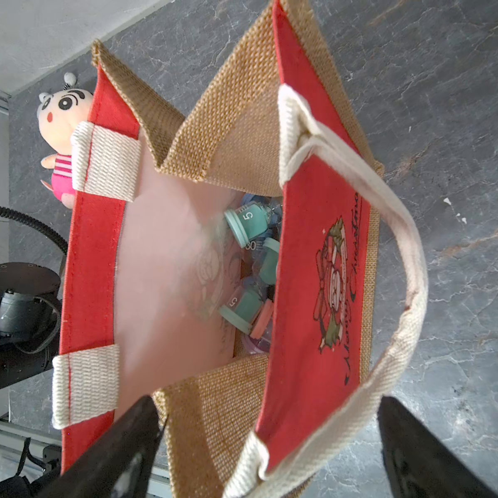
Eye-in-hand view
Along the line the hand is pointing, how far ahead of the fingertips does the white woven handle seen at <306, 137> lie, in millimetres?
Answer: 55 millimetres
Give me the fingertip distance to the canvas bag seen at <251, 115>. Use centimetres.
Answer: 13.4 centimetres
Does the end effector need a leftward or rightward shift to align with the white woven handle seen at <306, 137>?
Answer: right
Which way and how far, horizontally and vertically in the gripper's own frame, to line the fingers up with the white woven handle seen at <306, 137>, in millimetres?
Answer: right: 12 millimetres and up: 75 millimetres
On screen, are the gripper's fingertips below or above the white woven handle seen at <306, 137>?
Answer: below
